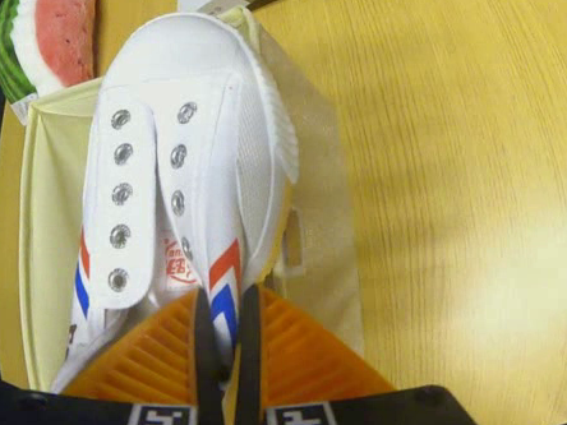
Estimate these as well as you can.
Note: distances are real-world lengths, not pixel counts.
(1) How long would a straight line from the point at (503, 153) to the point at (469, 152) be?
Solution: 3.0 cm.
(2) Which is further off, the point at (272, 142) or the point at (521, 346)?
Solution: The point at (521, 346).
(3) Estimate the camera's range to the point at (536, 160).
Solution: 29.6 cm.
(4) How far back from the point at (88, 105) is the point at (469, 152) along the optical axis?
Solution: 6.7 cm.
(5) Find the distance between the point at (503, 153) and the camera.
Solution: 30.7 cm.
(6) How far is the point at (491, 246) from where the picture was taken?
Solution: 30.7 cm.
